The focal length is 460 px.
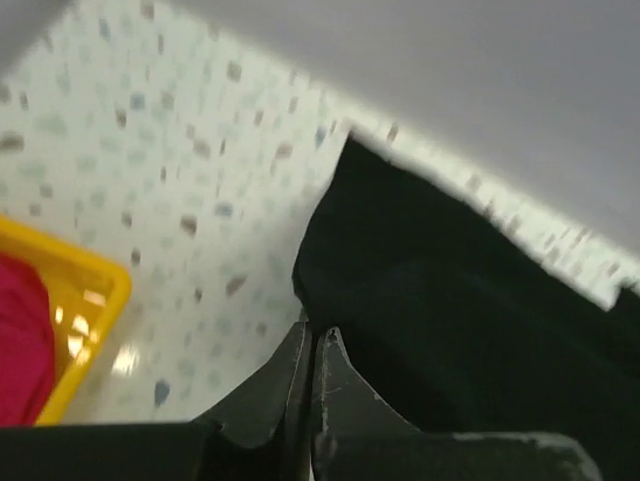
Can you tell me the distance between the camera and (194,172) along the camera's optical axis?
0.488 m

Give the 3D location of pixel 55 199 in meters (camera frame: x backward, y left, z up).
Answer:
(-0.430, 0.244, 0.037)

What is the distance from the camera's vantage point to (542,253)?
2.025ft

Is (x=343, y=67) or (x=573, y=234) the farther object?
(x=573, y=234)

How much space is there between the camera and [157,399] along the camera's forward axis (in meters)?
0.391

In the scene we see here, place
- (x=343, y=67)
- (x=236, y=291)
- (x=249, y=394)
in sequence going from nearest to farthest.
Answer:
(x=249, y=394) → (x=236, y=291) → (x=343, y=67)

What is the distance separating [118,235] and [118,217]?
1.9 centimetres

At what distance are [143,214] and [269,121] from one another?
0.617 ft

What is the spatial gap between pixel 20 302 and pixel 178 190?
0.184 meters

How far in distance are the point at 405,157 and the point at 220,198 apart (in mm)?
252

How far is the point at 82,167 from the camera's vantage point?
0.450 meters

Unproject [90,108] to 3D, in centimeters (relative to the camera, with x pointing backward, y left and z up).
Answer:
(-47.8, 23.4, 13.4)

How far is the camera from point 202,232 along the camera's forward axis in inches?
18.31

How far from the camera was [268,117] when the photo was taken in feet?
1.800

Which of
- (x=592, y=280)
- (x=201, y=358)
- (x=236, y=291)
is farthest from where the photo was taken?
(x=592, y=280)

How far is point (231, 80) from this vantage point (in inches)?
21.72

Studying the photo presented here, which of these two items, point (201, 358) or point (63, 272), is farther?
point (201, 358)

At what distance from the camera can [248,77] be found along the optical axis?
56.2cm

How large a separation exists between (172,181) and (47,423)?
0.250 meters

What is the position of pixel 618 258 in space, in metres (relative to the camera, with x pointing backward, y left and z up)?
(-0.668, -0.454, -0.026)

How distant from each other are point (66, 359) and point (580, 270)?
0.637 meters

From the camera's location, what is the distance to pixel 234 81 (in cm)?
55.3
